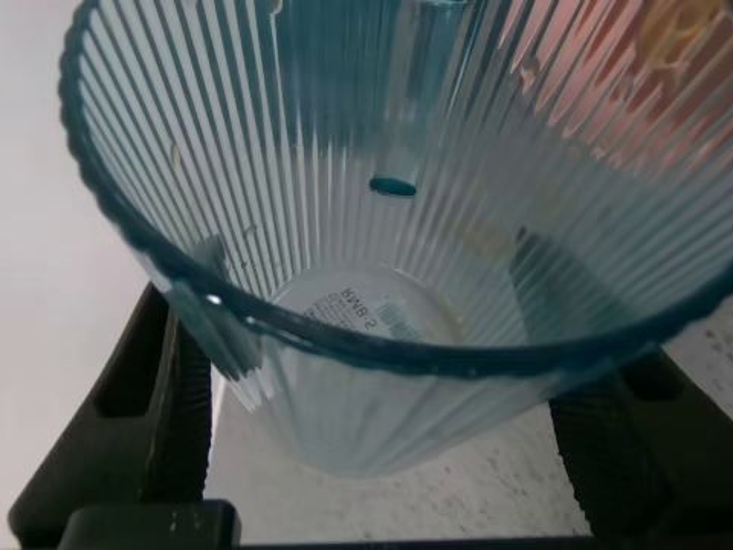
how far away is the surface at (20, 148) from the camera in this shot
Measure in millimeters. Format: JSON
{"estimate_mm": 320}

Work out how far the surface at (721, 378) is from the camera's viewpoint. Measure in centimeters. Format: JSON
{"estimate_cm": 20.0}

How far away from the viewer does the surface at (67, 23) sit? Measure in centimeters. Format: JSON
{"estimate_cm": 30.7}

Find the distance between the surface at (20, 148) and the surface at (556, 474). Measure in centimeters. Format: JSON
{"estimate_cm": 38.6}

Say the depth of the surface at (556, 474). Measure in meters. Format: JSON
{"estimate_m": 0.249}

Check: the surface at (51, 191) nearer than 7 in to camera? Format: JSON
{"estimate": false}

